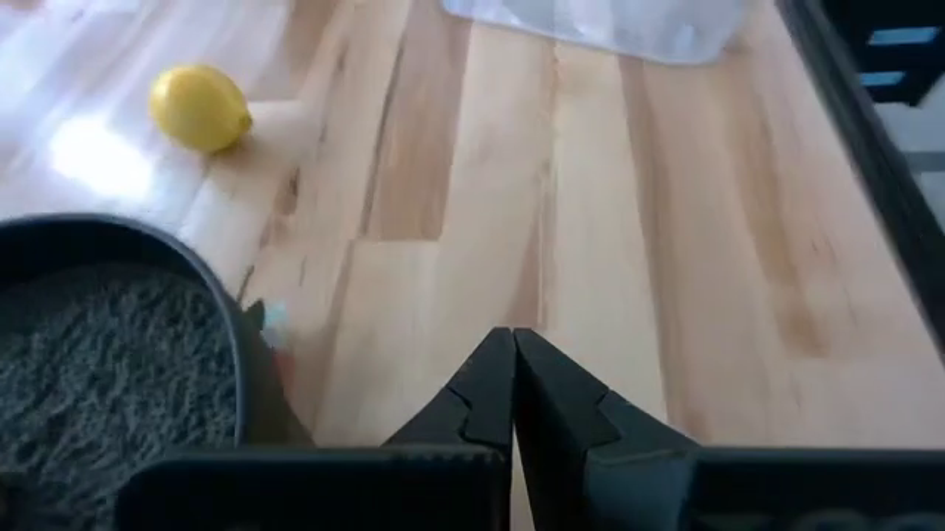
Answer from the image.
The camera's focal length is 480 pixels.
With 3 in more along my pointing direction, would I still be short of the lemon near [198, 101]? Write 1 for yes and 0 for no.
1
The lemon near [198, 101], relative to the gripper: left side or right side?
left
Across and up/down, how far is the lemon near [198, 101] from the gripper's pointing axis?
left by 5.9 in, up by 2.1 in
